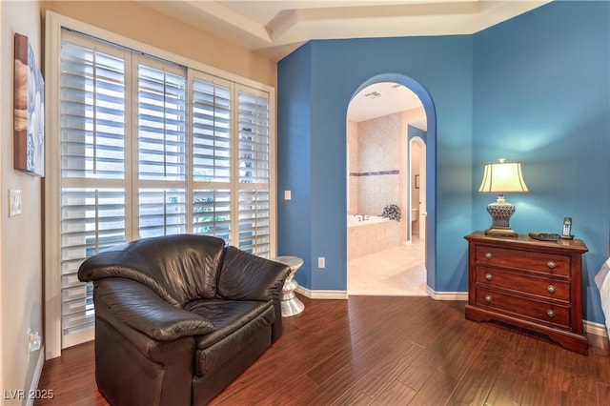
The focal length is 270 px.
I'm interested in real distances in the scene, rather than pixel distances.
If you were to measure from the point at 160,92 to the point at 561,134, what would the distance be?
11.8 ft

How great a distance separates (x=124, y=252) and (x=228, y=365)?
3.27 ft

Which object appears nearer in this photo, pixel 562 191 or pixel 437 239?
pixel 562 191

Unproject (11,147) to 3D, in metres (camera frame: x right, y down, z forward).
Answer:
(-1.30, -0.25, 1.21)

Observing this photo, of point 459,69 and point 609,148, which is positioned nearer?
point 609,148

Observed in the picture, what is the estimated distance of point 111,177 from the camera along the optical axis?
2.22 meters

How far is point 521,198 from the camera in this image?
8.53 ft

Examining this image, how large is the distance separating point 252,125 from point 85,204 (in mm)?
1781

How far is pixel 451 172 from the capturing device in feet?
9.53

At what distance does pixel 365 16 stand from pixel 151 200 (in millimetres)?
2640

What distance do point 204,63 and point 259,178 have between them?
133cm

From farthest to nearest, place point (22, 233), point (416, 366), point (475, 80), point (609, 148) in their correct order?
point (475, 80), point (609, 148), point (416, 366), point (22, 233)

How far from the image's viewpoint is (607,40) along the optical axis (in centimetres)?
216

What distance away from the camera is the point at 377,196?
21.1ft

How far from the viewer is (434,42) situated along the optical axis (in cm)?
289

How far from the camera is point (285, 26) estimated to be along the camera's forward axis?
111 inches

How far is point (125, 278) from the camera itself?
1648mm

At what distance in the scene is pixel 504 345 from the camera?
208 cm

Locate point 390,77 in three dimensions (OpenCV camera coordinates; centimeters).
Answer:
(95, -139, 302)

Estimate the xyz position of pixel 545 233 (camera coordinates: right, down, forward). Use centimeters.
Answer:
(203, 26, 229)

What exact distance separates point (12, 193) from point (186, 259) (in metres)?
1.11

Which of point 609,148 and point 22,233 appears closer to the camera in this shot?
point 22,233

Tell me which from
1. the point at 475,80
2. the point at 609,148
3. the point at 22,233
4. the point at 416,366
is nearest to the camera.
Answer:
the point at 22,233
